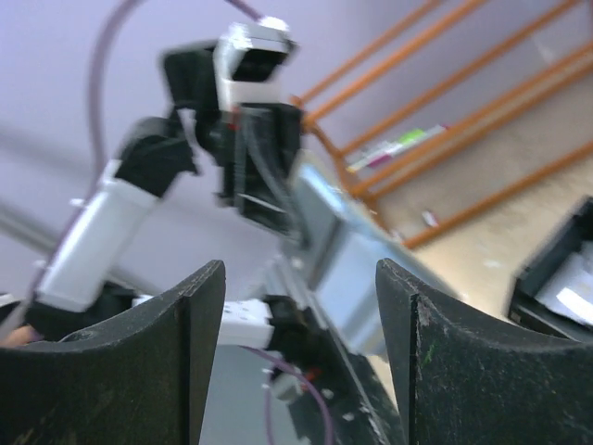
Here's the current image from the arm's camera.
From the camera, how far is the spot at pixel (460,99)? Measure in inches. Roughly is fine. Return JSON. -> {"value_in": 27}
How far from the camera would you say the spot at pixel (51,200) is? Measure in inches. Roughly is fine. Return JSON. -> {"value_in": 26}
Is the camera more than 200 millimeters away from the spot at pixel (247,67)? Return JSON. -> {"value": true}
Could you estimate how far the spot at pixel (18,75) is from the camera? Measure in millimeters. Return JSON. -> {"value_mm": 552}
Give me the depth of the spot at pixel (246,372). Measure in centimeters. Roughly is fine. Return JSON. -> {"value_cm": 74}
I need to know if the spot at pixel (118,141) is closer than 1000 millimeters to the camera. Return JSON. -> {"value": true}
